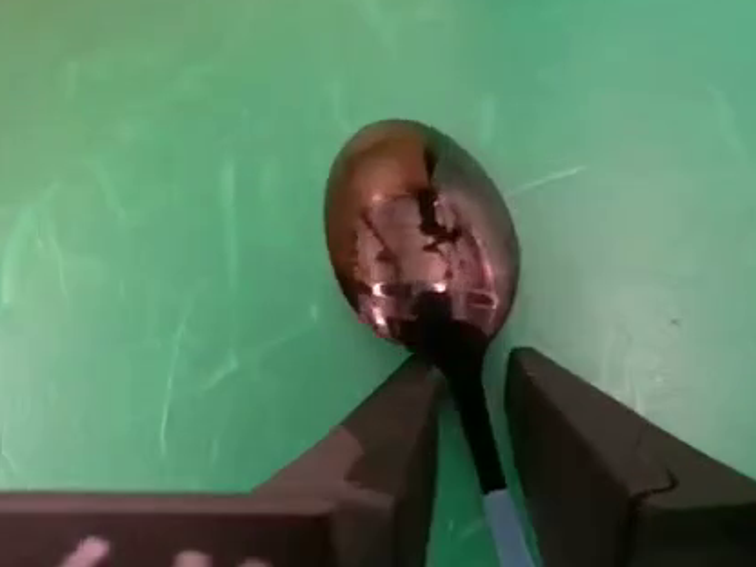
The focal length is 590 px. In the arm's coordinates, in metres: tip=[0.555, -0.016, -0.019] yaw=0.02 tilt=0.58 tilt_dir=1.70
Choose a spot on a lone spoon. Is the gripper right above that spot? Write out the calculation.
Lone spoon: pixel (420, 240)
Where the gripper would land: (480, 375)
Error right in the image ≈ -0.010 m
Error up in the image ≈ 0.021 m
Image right, in the arm's axes = (cos(yaw), sin(yaw)) = (cos(0.02), sin(0.02)) = (1.000, 0.020)
Image up, in the arm's axes = (-sin(yaw), cos(yaw)) = (-0.020, 1.000)
Move = error right × image right + error up × image up = -0.010 × (1.000, 0.020) + 0.021 × (-0.020, 1.000) = (-0.010, 0.021) m
New position = tip + move = (0.555, -0.016) + (-0.010, 0.021) = (0.545, 0.005) m
Distance to move = √((-0.010)² + 0.021²) = 0.023 m
Lined up (within 0.02 m)? 0.023 ≥ 0.02, so no
